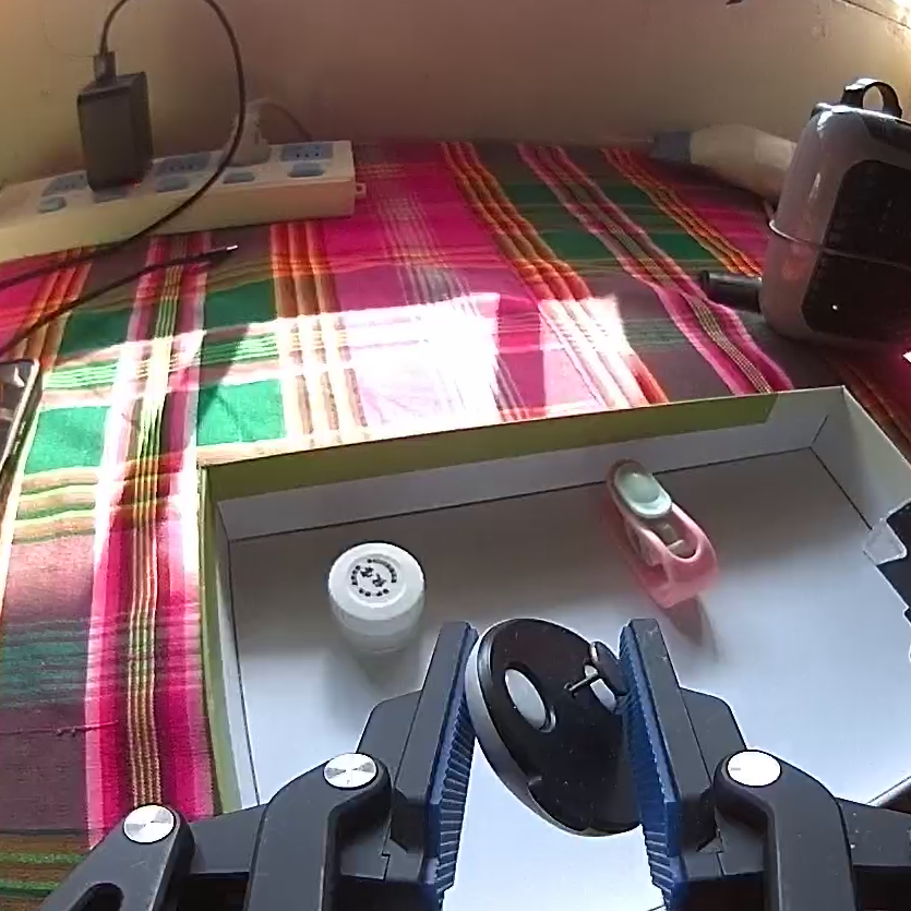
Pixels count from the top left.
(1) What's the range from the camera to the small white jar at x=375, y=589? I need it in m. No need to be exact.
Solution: around 0.18 m
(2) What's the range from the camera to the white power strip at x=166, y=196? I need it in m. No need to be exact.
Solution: around 0.32 m
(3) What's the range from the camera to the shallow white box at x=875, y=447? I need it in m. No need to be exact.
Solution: around 0.25 m
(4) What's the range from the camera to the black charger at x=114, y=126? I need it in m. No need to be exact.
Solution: around 0.29 m
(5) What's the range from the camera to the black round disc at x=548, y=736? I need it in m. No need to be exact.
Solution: around 0.10 m
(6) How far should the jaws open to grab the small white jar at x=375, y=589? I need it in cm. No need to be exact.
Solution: around 3 cm
